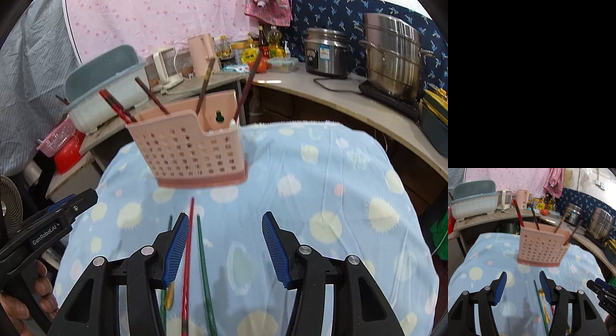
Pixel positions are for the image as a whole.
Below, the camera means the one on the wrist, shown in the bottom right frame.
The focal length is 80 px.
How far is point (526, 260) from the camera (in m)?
0.298
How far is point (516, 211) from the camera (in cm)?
72.0
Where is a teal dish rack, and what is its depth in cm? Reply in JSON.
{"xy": [474, 203], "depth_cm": 41.0}
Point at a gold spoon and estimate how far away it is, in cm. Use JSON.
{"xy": [543, 303], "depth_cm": 19.8}
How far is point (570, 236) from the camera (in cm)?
26.7
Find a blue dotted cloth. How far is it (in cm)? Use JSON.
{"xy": [491, 260], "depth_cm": 29.3}
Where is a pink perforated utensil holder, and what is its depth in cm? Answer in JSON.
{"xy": [542, 248], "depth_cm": 25.8}
